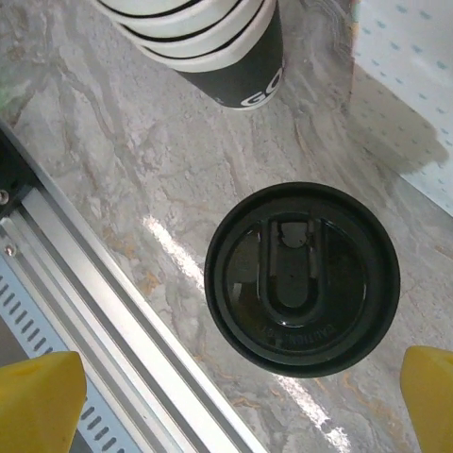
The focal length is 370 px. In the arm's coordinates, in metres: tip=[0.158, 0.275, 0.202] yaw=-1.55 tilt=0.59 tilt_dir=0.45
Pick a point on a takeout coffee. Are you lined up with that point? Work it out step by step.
Takeout coffee: pixel (302, 280)
Spot straight below the gripper: (284, 322)
Error right in the picture ~ 0.008 m
Error up in the picture ~ 0.018 m
Picture right, in the arm's axes = (cos(yaw), sin(yaw)) = (cos(-1.55), sin(-1.55)) = (0.021, -1.000)
Picture up, in the arm's axes = (-sin(yaw), cos(yaw)) = (1.000, 0.021)
Move = error right * picture right + error up * picture up = 0.008 * (0.021, -1.000) + 0.018 * (1.000, 0.021) = (0.018, -0.008) m
New position = tip + move = (0.158, 0.275) + (0.018, -0.008) = (0.176, 0.267) m
Distance to move = sqrt(0.018**2 + (-0.008)**2) = 0.01970 m
Lined up (within 0.02 m)? 0.01970 < 0.02, so yes
